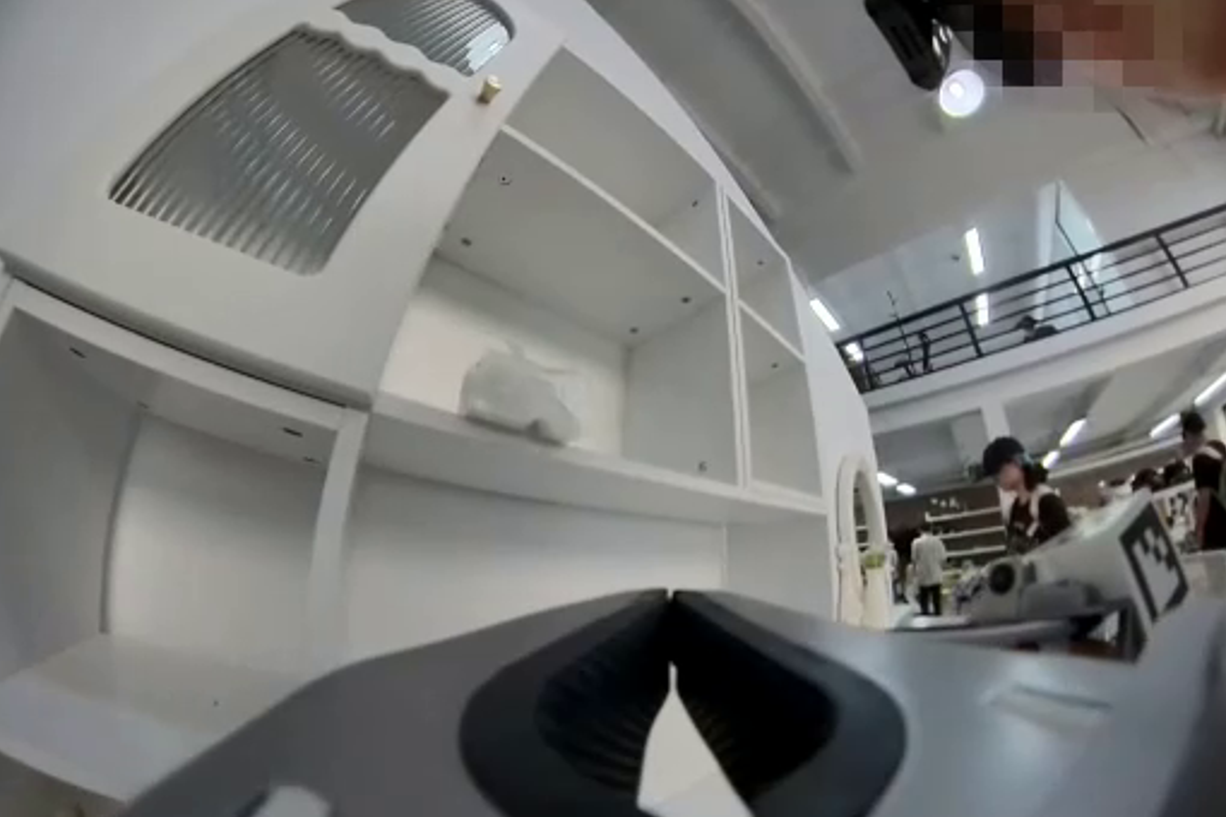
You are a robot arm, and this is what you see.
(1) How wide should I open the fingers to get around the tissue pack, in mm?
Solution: Side to side, the width of the tissue pack is about 49 millimetres.
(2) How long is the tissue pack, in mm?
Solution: Along its longest axis, the tissue pack measures 80 millimetres.
